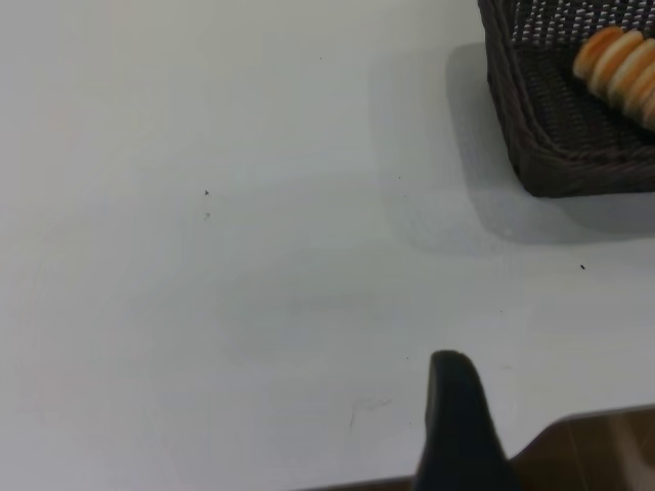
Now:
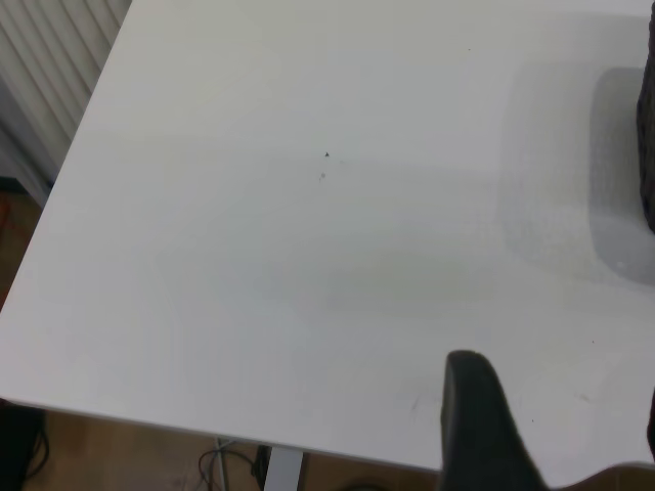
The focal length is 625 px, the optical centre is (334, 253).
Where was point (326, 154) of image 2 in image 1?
[206, 193]
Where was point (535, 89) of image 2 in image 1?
[391, 83]
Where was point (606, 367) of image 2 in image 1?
[520, 333]
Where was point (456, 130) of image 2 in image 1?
[327, 139]
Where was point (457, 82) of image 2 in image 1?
[316, 92]
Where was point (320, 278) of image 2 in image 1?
[228, 320]
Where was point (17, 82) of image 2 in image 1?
out of view
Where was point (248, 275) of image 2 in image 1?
[152, 336]
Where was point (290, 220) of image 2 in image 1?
[182, 268]
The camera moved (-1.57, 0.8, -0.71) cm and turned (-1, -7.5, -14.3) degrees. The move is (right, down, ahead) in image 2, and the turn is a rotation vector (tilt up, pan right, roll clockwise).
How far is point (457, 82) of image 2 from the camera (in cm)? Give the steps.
Same point in image 1: (316, 92)
Lens distortion: small
With the camera's turn undone = (316, 92) rotated by (1, 7.5, 14.3) degrees = (440, 90)
Parallax in x = 440 - 457 = -17 px
Pixels from centre = 440 - 334 = 106 px
Depth = (focal length * move right - pixels from centre * move ahead) / parallax = (625 * (-1.57) - 106 * (-0.71)) / (-17) = (-981.25 - (-75.26)) / (-17) = -905.99 / (-17) = 53.3 cm
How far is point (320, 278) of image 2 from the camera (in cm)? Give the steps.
Same point in image 1: (228, 320)
Lens distortion: small
With the camera's turn undone = (228, 320) rotated by (1, 7.5, 14.3) degrees = (298, 290)
Parallax in x = 298 - 320 = -22 px
Pixels from centre = 298 - 334 = -36 px
Depth = (focal length * move right - pixels from centre * move ahead) / parallax = (625 * (-1.57) - (-36) * (-0.71)) / (-22) = (-981.25 - 25.56) / (-22) = -1006.81 / (-22) = 45.8 cm
